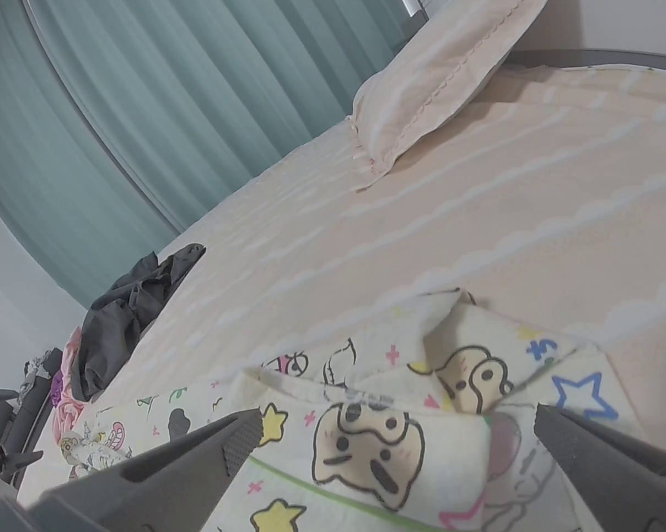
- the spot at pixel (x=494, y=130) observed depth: 28.2 cm.
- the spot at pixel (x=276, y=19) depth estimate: 111.8 cm.
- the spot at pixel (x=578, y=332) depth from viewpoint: 9.4 cm.
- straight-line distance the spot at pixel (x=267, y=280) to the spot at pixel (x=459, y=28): 40.0 cm.
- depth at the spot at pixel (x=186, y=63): 123.1 cm.
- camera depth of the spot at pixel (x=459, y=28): 28.4 cm.
